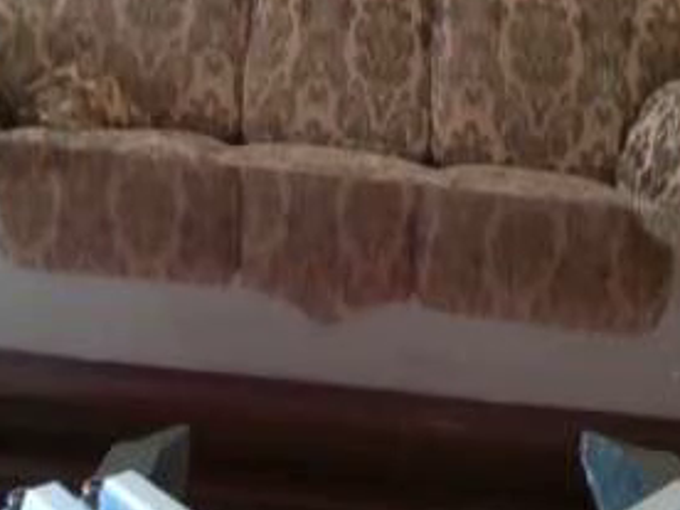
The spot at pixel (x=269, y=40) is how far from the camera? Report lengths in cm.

Roughly 229.0 cm.

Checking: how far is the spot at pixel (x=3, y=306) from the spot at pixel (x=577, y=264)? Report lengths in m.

Roughly 0.628 m.

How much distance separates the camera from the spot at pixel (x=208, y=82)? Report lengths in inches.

Roughly 89.3 in.

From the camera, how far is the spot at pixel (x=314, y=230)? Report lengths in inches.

Roughly 36.5 in.

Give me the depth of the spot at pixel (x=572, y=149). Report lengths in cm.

Roughly 226.3 cm.

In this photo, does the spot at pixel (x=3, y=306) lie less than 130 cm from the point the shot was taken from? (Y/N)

Y.

